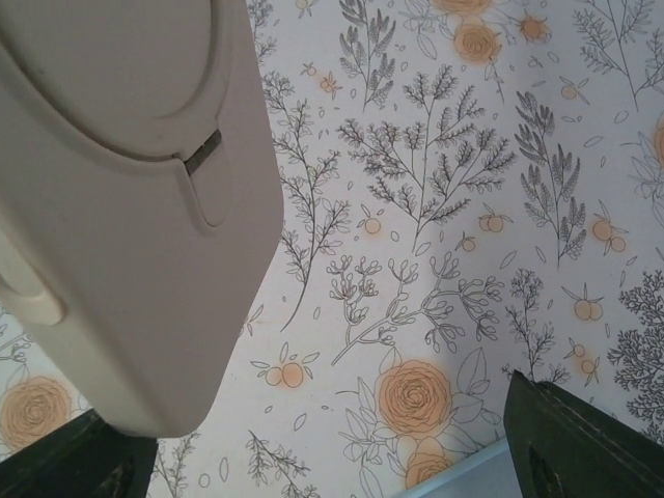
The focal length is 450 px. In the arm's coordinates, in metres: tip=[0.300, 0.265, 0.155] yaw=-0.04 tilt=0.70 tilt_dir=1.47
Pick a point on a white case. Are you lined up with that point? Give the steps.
White case: pixel (62, 98)
Going straight down, the gripper lands at: (331, 386)
Offset right in the image ≈ -0.036 m
Offset up in the image ≈ 0.042 m
Image right, in the arm's axes = (cos(yaw), sin(yaw)) = (cos(-0.04), sin(-0.04)) = (0.999, -0.040)
Image up, in the arm's axes = (-sin(yaw), cos(yaw)) = (0.040, 0.999)
Move = offset right × image right + offset up × image up = -0.036 × (0.999, -0.040) + 0.042 × (0.040, 0.999) = (-0.034, 0.043) m
Target = tip + move = (0.300, 0.265) + (-0.034, 0.043) = (0.266, 0.308) m
Length of the move = √((-0.034)² + 0.043²) = 0.055 m
Lined up (within 0.02 m)? 0.055 ≥ 0.02, so no
